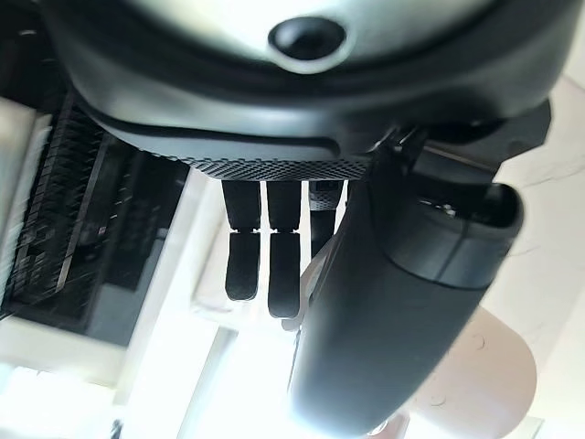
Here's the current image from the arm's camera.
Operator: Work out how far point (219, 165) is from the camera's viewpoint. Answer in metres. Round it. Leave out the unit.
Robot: 0.08
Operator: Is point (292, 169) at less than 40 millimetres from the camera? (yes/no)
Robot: No.
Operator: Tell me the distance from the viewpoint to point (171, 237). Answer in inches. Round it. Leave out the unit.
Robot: 24
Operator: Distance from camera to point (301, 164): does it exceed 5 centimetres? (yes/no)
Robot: Yes.
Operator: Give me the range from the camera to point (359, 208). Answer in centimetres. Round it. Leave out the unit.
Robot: 6
